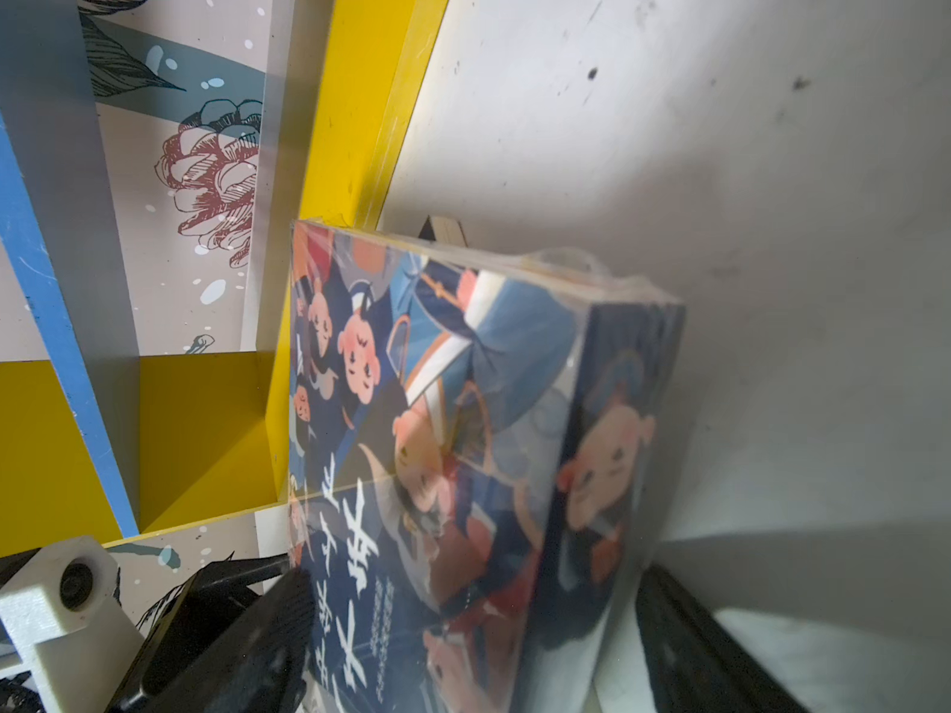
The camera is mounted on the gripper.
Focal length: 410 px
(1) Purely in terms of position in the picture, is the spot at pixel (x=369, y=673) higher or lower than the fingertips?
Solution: The spot at pixel (x=369, y=673) is lower in the picture.
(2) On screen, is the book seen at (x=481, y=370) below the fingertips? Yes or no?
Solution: No.
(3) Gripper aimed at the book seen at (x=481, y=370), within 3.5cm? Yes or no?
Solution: no
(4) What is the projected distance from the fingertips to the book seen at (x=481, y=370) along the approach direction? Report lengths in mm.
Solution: Estimated 6mm.
